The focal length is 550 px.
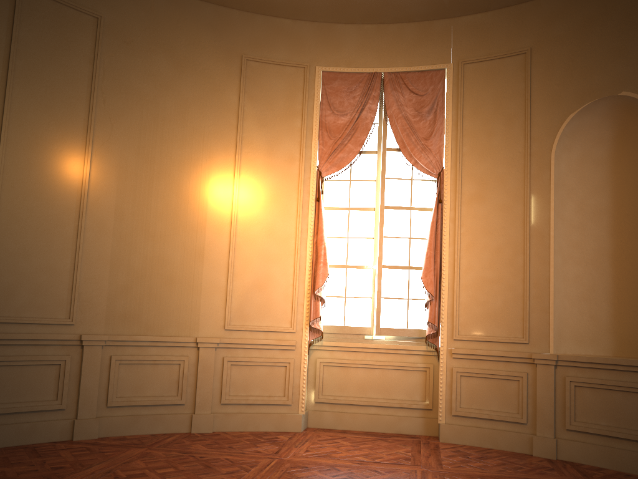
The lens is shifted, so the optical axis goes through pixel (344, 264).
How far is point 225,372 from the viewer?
210 inches

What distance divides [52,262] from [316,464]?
2767 mm

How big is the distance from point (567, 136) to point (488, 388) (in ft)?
8.07

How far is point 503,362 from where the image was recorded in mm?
5113

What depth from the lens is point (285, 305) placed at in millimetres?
5558

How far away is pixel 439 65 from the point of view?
5687mm

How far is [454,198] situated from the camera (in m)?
5.49

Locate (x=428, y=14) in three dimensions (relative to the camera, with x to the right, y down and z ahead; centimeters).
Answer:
(87, -257, 567)

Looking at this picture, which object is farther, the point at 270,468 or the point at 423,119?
the point at 423,119

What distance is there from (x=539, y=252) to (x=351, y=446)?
244 cm

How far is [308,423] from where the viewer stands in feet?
18.7

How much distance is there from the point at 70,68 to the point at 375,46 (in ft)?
9.77

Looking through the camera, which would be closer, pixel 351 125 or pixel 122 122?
pixel 122 122

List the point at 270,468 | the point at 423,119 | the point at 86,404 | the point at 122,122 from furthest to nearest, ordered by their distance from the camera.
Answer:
the point at 423,119, the point at 122,122, the point at 86,404, the point at 270,468

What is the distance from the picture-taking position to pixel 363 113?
226 inches

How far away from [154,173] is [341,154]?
6.08 ft

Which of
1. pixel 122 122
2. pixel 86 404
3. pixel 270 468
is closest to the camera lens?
pixel 270 468

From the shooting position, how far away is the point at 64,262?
474 cm

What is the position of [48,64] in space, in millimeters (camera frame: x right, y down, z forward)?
(-2528, -1713, 4724)

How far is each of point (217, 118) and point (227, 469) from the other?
3.37 metres

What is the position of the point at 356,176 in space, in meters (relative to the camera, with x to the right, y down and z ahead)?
(0.13, -0.96, 5.95)

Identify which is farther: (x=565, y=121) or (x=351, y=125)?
(x=351, y=125)

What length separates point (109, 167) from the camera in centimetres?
503
